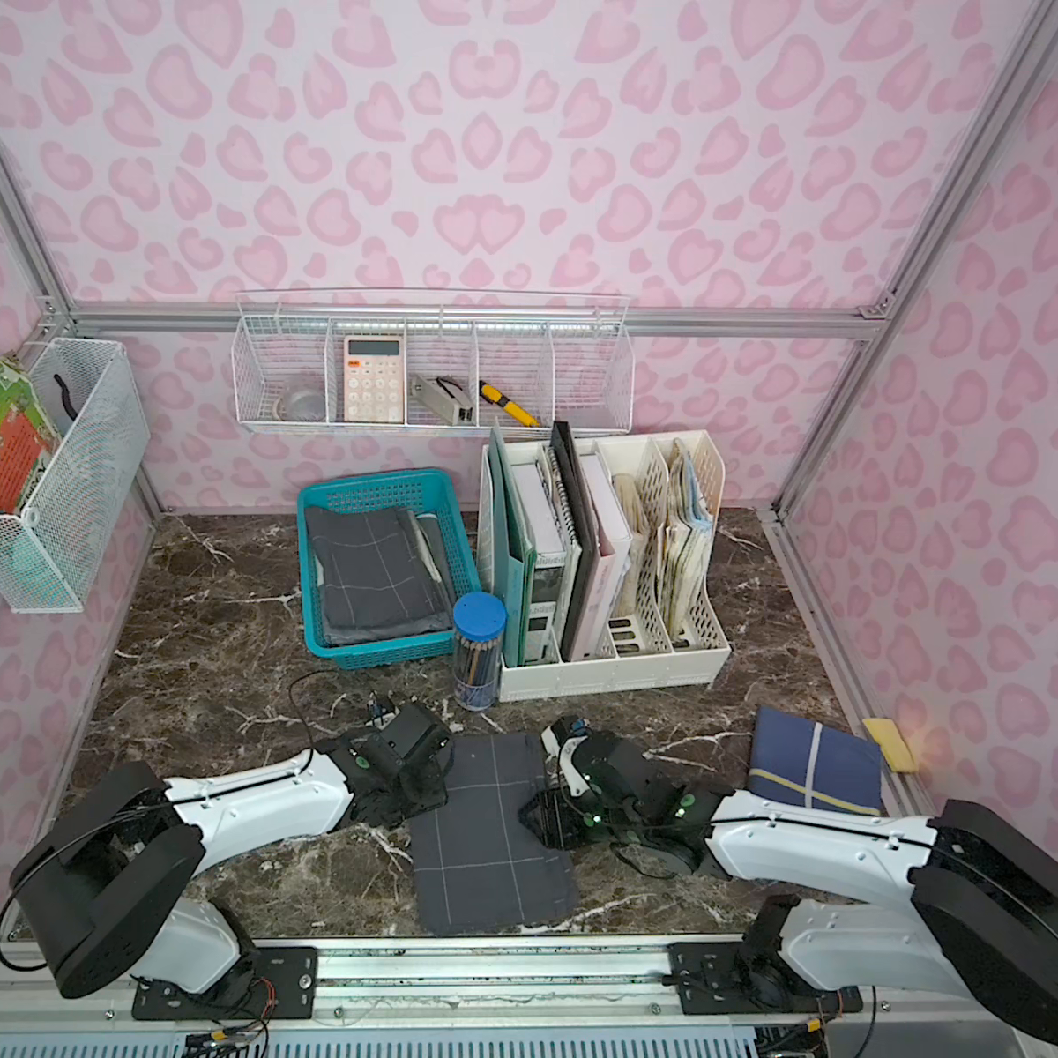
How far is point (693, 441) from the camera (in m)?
0.963
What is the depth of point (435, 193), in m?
0.867
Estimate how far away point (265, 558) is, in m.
1.174
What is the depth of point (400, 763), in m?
0.679
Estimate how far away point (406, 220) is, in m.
0.890
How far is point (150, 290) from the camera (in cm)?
95.6
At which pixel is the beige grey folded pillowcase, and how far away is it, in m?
(428, 529), 1.156 m
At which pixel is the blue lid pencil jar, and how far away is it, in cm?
(480, 619), 82.7 cm
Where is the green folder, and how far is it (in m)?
(518, 562), 0.750 m
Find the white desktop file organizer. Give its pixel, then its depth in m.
(606, 556), 0.762 m
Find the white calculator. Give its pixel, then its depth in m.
(374, 368), 0.964 m
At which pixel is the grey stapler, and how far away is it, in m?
(453, 410), 0.905 m
